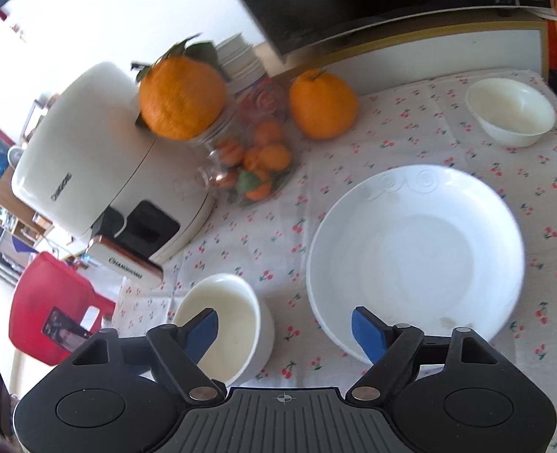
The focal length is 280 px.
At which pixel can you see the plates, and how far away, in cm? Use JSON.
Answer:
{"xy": [414, 257], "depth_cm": 22.5}

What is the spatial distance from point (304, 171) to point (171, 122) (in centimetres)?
18.0

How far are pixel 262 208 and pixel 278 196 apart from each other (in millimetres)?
26

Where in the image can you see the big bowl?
[225,323]

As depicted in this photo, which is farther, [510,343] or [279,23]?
[279,23]

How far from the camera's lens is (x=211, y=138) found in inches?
12.30

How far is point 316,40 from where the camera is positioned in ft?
1.028

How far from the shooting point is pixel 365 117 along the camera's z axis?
1.211 feet

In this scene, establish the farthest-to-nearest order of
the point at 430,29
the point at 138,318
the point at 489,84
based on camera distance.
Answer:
the point at 138,318, the point at 430,29, the point at 489,84

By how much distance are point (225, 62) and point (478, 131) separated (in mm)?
341

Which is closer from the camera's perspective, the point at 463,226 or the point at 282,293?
the point at 463,226

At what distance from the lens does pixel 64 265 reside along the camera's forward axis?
443mm

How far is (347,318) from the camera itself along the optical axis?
0.205 m

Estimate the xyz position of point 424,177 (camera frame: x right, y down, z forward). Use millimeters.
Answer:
(133, -47, 227)

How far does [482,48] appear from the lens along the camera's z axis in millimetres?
281

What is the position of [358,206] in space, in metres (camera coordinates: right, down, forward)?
(0.075, -0.019, 0.254)

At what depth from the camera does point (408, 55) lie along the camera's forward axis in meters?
0.338

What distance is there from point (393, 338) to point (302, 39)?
372 mm

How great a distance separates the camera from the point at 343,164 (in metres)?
0.339
